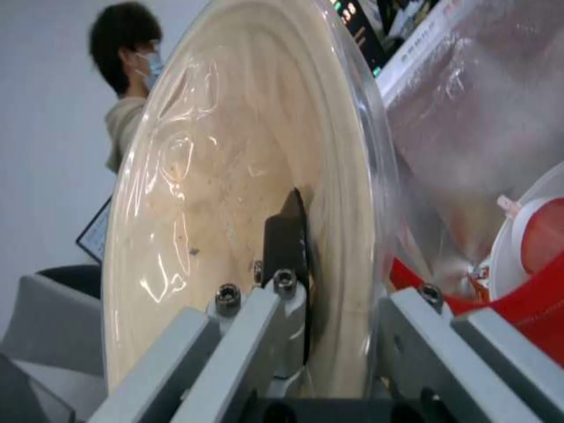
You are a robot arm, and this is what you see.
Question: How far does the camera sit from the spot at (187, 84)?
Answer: 7.5 in

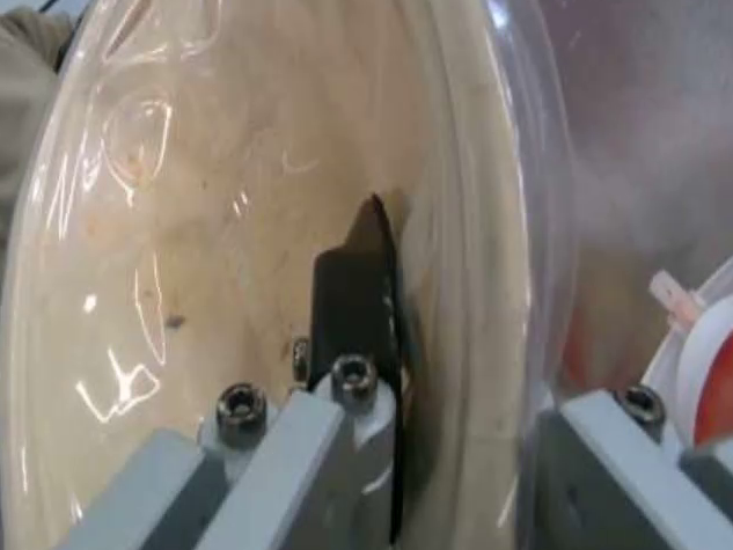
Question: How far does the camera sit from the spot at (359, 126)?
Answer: 6.2 in

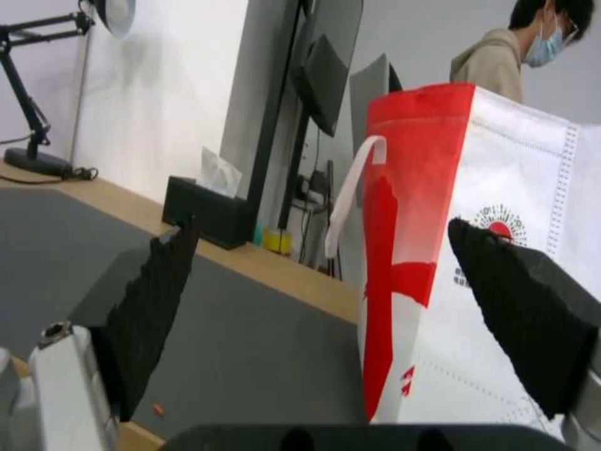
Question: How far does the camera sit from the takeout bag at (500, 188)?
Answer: 9.8 in

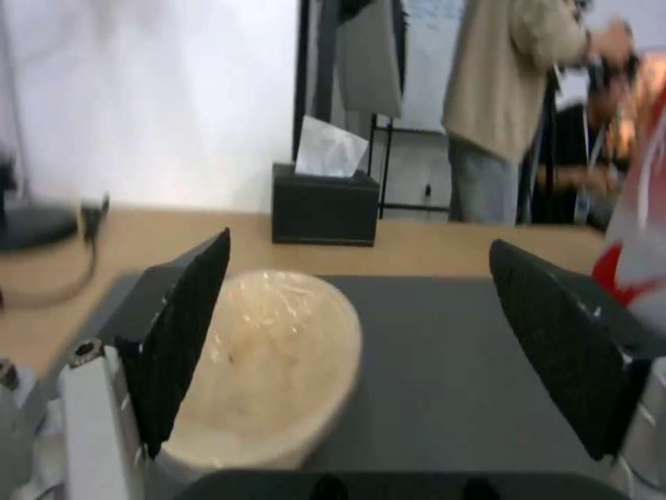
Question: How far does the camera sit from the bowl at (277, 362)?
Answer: 12.4 in

